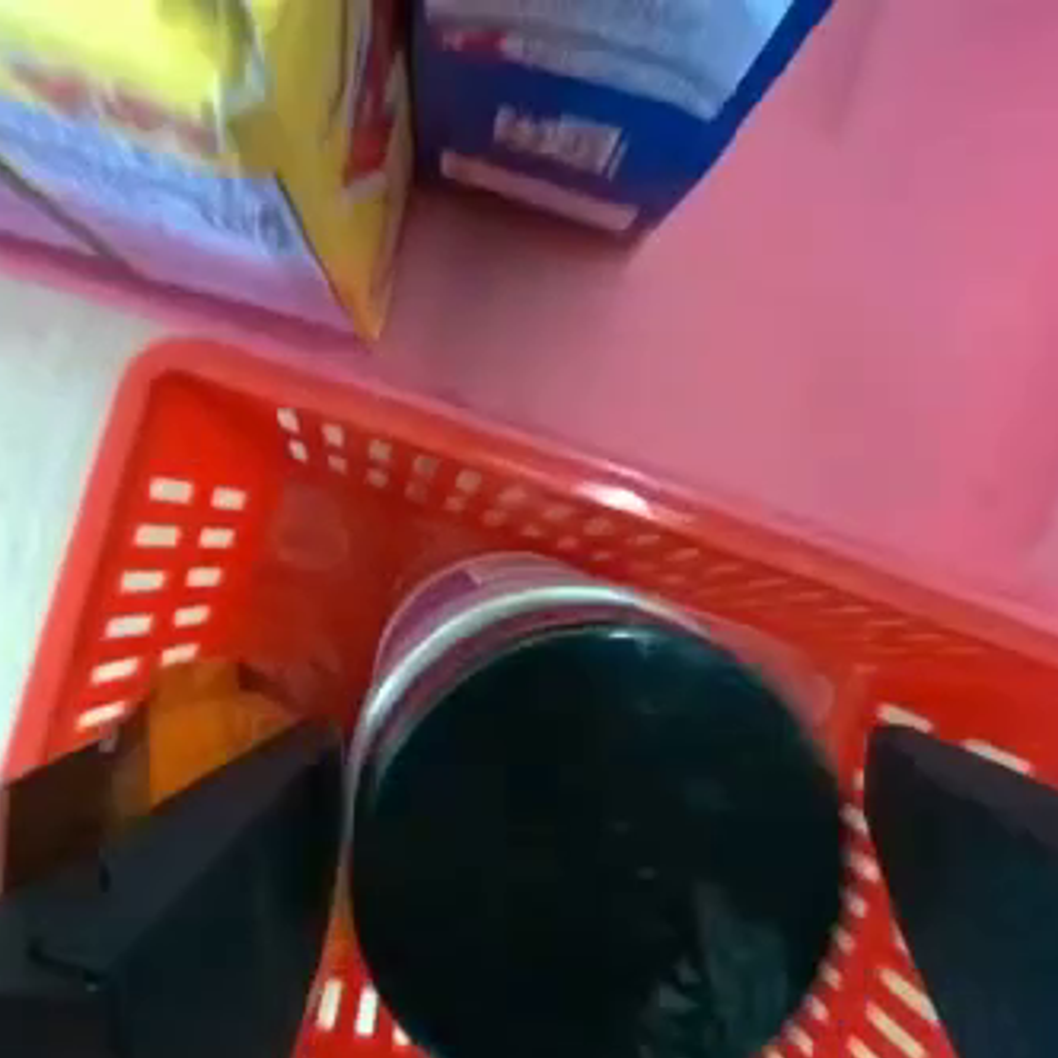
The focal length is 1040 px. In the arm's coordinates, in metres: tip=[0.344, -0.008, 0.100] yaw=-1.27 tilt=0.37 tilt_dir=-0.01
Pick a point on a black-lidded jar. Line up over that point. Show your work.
Black-lidded jar: pixel (587, 836)
Going straight down, the gripper lands at: (610, 763)
Offset right in the image ≈ -0.007 m
Offset up in the image ≈ -0.002 m
Image right, in the arm's axes = (cos(yaw), sin(yaw)) = (cos(-1.27), sin(-1.27)) = (0.296, -0.955)
Image up, in the arm's axes = (-sin(yaw), cos(yaw)) = (0.955, 0.296)
Move = offset right × image right + offset up × image up = -0.007 × (0.296, -0.955) + (-0.002) × (0.955, 0.296) = (-0.004, 0.006) m
Target = tip + move = (0.344, -0.008) + (-0.004, 0.006) = (0.340, -0.002) m
Length of the move = √((-0.004)² + 0.006²) = 0.007 m
Already lined up (within 0.02 m)? 0.007 < 0.02, so yes
